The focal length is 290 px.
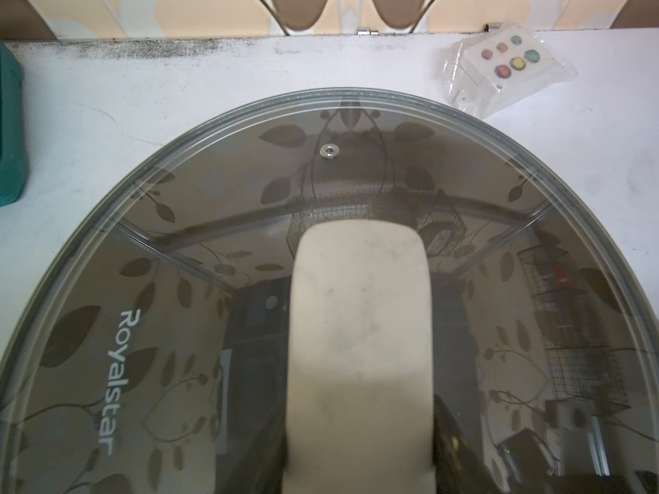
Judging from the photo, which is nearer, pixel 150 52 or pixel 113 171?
pixel 113 171

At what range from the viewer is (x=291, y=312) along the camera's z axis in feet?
0.29

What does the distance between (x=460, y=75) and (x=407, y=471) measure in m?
0.33

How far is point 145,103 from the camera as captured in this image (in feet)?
1.06

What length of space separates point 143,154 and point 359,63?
245 millimetres

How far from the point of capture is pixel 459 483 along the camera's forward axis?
6.1cm

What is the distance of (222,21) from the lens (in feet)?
1.19

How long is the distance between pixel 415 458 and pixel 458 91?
325 millimetres

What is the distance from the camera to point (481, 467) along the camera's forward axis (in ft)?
0.20

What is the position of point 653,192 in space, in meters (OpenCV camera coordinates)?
(0.324, -0.051, 0.250)

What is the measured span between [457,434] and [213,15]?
1.477 feet

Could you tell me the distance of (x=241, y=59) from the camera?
13.34 inches

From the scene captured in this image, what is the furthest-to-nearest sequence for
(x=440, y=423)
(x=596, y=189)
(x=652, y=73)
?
(x=652, y=73), (x=596, y=189), (x=440, y=423)

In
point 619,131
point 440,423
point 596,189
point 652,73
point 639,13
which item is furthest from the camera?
point 639,13

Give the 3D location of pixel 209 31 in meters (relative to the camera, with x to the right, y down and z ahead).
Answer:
(-0.143, -0.246, 0.366)

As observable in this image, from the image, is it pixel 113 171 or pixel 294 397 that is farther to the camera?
pixel 113 171

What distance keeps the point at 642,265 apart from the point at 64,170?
1.775ft

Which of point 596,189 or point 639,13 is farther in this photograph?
point 639,13

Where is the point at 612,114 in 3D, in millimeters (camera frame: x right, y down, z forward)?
(316, -139, 284)

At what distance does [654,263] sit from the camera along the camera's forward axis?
22.7 cm

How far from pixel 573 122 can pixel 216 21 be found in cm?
42.7

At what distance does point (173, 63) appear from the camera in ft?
1.12

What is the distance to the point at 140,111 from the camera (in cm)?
31.9
